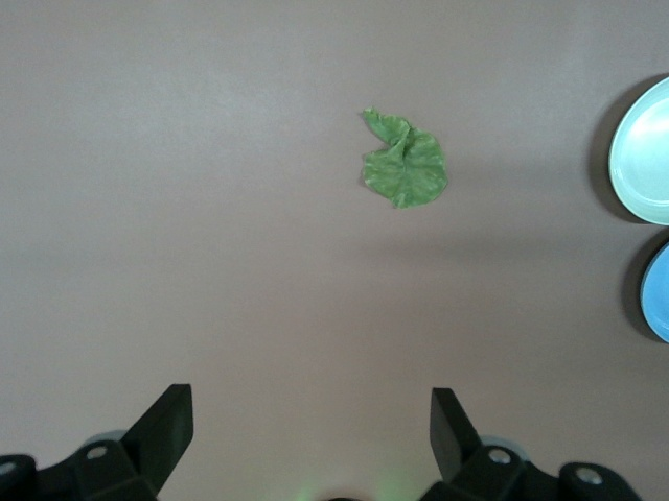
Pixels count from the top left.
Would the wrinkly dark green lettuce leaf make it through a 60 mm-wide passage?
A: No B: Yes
A
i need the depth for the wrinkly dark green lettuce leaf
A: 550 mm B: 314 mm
A
